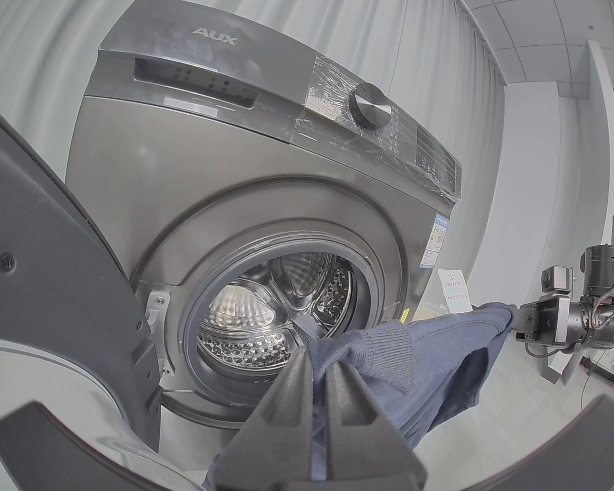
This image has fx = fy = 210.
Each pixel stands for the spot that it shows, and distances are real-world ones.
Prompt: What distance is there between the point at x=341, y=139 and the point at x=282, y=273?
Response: It comes to 43.5 cm.

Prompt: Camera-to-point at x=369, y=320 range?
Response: I'd say 36.3 cm.

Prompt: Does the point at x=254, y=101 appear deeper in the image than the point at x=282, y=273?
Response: no

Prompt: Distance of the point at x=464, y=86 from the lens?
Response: Its depth is about 105.9 cm.

